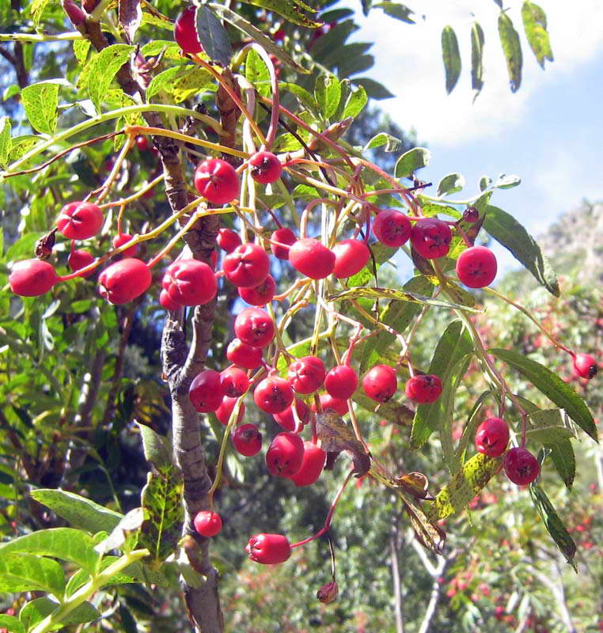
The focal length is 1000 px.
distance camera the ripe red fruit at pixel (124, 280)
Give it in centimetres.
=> Estimated at 19.9 cm.
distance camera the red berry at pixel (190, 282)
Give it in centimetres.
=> Estimated at 19.5 cm.
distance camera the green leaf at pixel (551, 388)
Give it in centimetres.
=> Estimated at 21.8 cm.
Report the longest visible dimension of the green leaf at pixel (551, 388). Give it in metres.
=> Roughly 0.030 m at its longest.
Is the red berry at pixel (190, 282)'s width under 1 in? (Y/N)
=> Y
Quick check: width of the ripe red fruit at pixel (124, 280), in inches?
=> I'd say 0.3 in.
